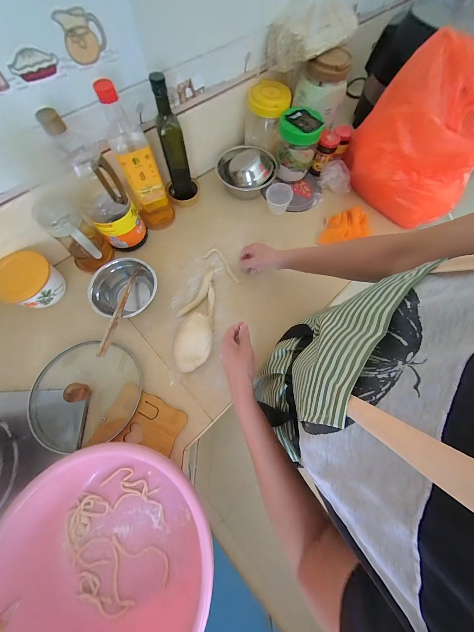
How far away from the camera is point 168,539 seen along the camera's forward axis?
0.38 m

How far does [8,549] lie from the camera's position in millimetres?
334

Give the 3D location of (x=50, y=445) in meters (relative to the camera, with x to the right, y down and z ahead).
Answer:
(-0.375, 0.259, 0.411)

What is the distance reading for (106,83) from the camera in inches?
14.12

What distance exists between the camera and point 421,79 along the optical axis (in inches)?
15.69

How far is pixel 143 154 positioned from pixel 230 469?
137.8 centimetres

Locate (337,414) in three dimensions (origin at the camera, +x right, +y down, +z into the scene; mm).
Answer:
(89, 87, 180)

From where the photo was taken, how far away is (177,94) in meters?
0.49

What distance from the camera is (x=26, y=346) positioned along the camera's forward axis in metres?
0.49

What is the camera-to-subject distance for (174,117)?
452 mm

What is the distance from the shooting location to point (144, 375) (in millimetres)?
470

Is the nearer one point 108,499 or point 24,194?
point 108,499

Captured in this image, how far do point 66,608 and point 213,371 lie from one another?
0.44 m

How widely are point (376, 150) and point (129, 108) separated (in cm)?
59.2

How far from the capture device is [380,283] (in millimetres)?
235

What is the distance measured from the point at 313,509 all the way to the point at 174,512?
283mm

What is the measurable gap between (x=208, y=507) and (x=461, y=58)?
1662 mm

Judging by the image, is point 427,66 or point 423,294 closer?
point 423,294

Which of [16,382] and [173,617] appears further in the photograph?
[16,382]

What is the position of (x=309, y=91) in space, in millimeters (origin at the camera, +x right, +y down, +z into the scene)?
(197, -613, 559)

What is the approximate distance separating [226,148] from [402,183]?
52.3cm

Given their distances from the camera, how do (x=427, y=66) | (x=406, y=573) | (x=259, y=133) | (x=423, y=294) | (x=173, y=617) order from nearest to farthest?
(x=406, y=573) → (x=423, y=294) → (x=173, y=617) → (x=427, y=66) → (x=259, y=133)

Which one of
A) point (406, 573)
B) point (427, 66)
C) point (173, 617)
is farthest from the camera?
point (427, 66)
